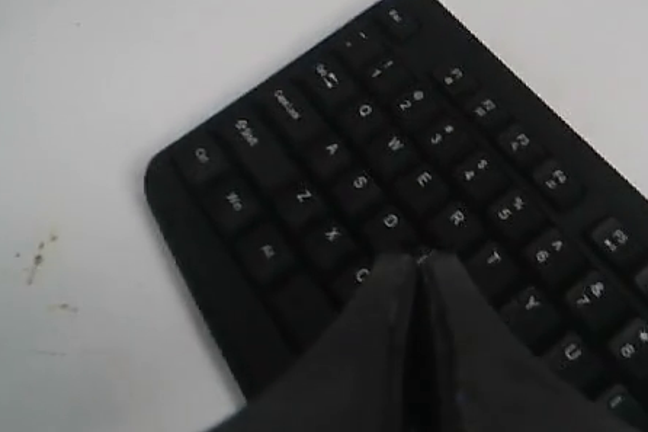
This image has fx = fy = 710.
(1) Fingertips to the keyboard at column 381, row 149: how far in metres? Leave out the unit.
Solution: 0.146
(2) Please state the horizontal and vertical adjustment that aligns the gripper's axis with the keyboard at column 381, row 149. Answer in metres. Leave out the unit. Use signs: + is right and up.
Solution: -0.010, -0.021
